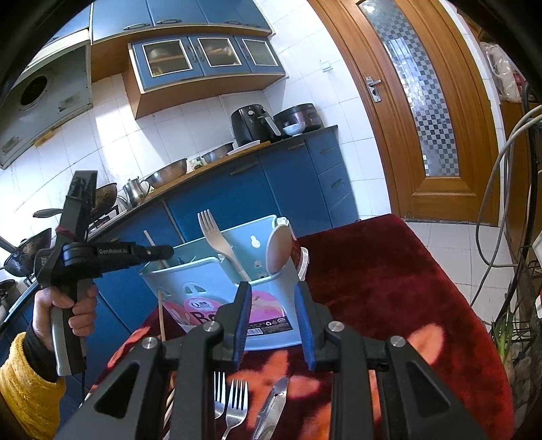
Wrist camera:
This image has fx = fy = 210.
Q: Is the camera more than 4in away from the spot at 102,262? Return a boolean.
A: true
Q: closer to camera: the spot at 344,152 or the spot at 180,73?
A: the spot at 180,73
Q: I need to know: is the spot at 189,313 nearer the camera than the spot at 443,212 is? Return a boolean.
A: true
Q: Compute the depth of the spot at 374,193 in camera coordinates. Round it.
A: 55in
Q: Work out how far the spot at 202,264 is from the camera's viewpoint. Round it.
A: 7in
